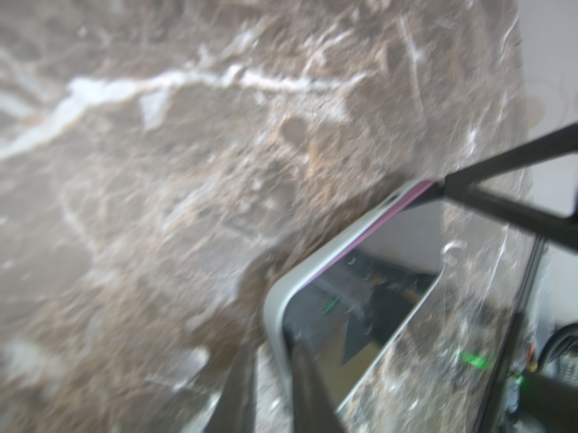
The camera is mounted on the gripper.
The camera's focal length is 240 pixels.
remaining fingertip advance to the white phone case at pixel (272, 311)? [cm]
About 0.6 centimetres.

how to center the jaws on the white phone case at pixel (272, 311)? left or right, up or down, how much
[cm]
Right by 0.1 centimetres / up by 1.6 centimetres.

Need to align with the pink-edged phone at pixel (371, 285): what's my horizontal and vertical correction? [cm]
Right by 5.2 centimetres / up by 0.2 centimetres.

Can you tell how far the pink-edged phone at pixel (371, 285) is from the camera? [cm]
About 12.5 centimetres.

